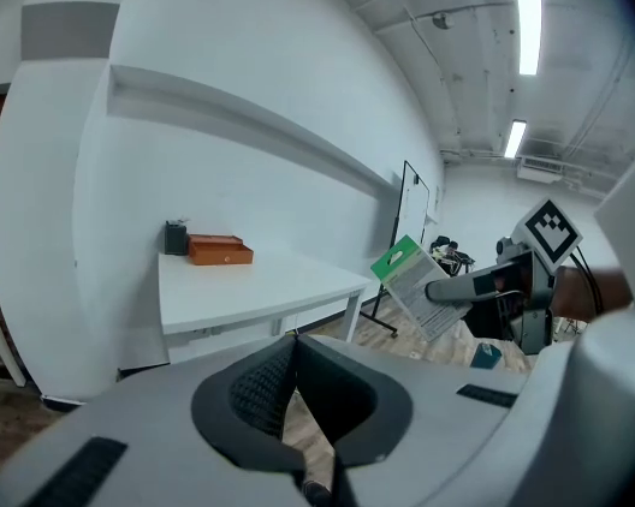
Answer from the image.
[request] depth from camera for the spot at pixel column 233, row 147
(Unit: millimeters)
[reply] 842 mm
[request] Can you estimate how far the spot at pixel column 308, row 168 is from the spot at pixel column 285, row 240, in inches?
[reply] 21.9 in
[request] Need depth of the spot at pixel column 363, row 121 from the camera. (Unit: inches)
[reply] 53.8 in
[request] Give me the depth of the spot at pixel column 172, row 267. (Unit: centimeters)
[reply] 56.5 cm
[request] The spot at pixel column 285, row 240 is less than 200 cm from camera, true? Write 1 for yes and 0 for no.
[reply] 1
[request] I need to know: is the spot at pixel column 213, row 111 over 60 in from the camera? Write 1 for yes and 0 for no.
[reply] 0
